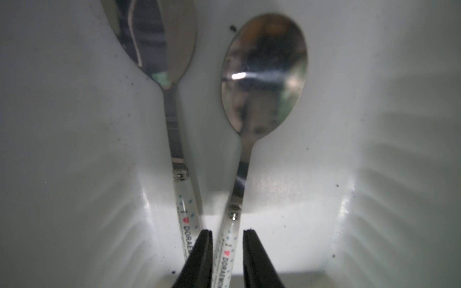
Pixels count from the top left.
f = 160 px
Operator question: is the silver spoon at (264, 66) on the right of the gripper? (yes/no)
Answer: Yes
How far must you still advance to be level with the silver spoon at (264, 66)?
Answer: 15 millimeters
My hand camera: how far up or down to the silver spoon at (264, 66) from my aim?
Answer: 85 millimeters up
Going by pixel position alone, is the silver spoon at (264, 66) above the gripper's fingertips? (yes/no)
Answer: Yes
